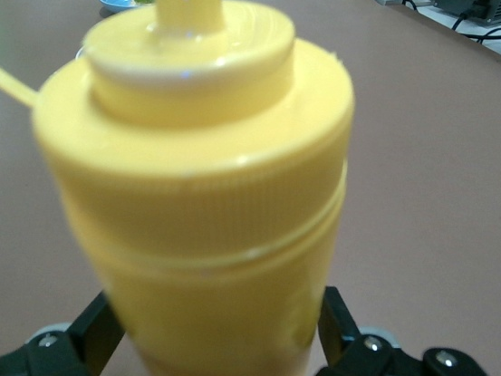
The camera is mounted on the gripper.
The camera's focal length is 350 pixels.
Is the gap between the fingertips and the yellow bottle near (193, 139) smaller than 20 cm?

yes

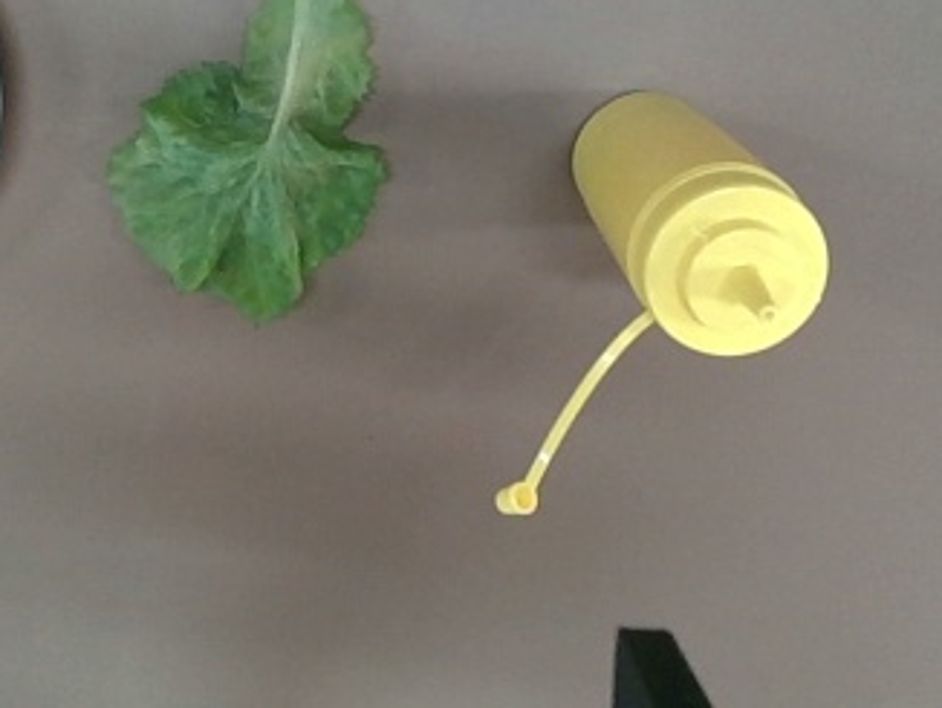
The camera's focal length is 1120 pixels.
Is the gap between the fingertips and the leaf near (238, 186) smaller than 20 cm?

no

